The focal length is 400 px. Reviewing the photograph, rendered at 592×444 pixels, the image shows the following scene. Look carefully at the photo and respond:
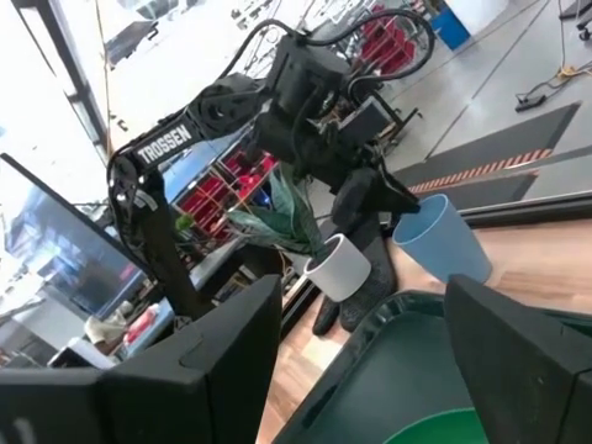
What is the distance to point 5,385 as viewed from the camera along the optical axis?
3.7 centimetres

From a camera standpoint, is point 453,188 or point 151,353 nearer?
point 151,353

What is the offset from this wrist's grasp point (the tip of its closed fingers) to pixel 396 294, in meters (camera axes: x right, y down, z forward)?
(0.125, 0.084, 0.455)

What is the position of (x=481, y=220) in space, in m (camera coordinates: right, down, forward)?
(0.261, -0.003, 0.541)

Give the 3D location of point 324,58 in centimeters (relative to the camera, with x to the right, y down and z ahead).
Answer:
(3.1, -17.3, 42.1)

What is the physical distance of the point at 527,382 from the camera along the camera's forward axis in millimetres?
66

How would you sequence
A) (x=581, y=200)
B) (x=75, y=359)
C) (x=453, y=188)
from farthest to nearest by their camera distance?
(x=453, y=188), (x=75, y=359), (x=581, y=200)

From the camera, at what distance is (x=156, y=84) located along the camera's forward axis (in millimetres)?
4572

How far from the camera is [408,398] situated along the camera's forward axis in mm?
424

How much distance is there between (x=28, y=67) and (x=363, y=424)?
4272mm

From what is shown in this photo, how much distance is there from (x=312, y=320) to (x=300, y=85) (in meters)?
0.520

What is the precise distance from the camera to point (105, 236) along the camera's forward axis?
1083 mm

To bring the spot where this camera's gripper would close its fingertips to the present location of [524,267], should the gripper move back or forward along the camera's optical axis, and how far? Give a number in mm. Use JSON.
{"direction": "forward", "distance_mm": 325}

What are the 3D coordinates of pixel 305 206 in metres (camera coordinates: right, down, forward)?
(0.018, -0.027, 0.705)

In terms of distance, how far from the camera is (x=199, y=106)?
495 millimetres

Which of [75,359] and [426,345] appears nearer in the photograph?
[426,345]

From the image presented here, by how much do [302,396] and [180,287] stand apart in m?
0.270

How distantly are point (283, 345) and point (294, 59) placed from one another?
59.4 cm

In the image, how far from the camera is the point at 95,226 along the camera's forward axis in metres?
1.085

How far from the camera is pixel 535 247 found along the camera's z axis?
441 mm

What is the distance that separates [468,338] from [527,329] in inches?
0.80

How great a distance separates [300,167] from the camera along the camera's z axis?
0.467m

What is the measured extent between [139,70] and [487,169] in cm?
374.3

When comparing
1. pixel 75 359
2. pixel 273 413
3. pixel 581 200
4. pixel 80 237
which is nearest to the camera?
pixel 581 200

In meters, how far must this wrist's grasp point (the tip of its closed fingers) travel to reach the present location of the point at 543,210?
0.436

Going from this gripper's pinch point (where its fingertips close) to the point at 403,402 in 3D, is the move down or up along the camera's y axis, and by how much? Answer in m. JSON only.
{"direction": "down", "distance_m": 0.178}

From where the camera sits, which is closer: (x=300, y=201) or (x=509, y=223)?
(x=509, y=223)
